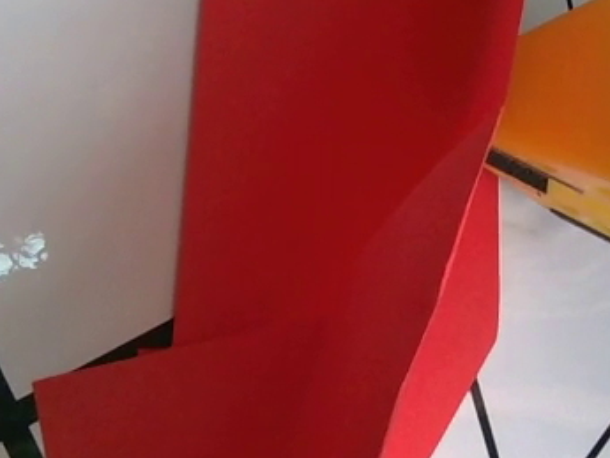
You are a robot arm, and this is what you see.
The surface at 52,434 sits ten centimetres from the camera.
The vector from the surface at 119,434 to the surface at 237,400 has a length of two centimetres.
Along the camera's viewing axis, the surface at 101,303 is eleven centimetres out.
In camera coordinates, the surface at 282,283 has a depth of thirteen centimetres.
